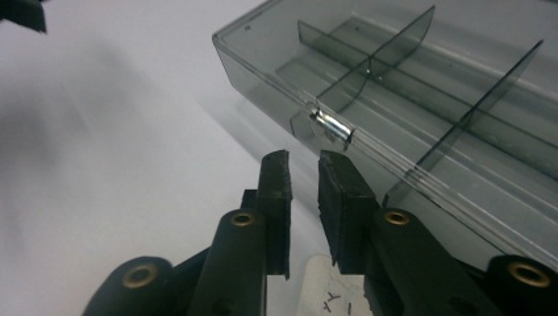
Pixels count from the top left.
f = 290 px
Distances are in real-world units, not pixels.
**Question:** I'd like to know the distance between the spot at pixel [204, 161] and the spot at pixel [267, 136].
**Answer:** 1.6 in

**Question:** Tell me the distance between the spot at pixel [362, 186] and the spot at pixel [321, 36].
**Answer:** 5.2 in

**Question:** Please determine how far apart the spot at pixel [350, 92] and the spot at pixel [413, 140] are.
**Answer:** 1.7 in

